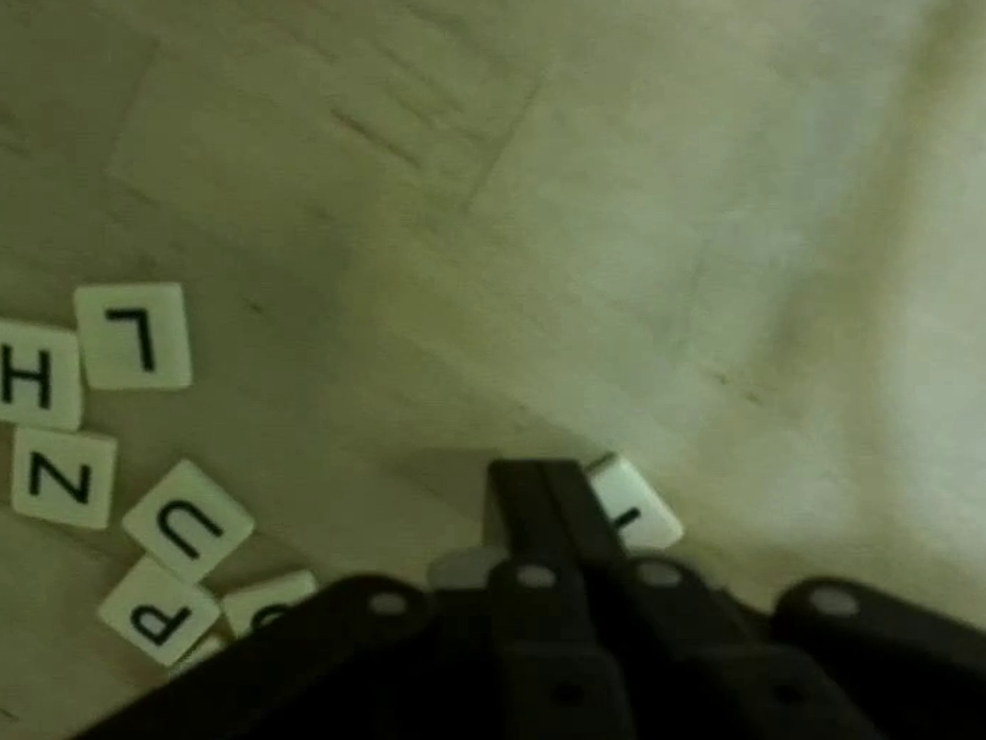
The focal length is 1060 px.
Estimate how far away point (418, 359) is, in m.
0.183
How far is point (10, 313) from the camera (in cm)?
19.0
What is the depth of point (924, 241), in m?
0.165
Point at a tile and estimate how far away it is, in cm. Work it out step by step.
Pixel: (186, 522)
Endpoints: (153, 488), (224, 558)
Size in pixels = sqrt((224 - 153)^2 + (558 - 488)^2) = 100 px
Actual size ≈ 1.9 cm
Depth = focal length * actual size / size in pixels = 1060 * 1.9 / 100 = 20.1 cm
